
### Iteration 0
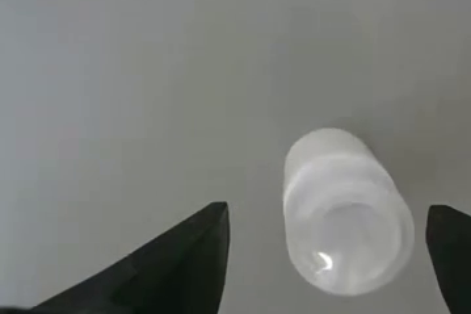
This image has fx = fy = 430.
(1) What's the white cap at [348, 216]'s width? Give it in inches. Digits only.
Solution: 1.3

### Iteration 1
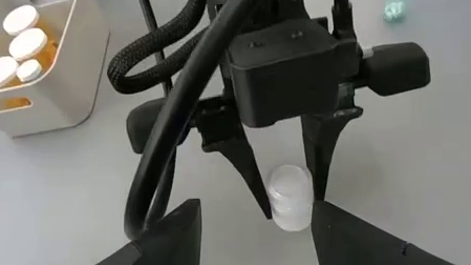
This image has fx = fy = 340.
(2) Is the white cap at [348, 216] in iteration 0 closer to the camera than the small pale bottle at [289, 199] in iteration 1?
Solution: yep
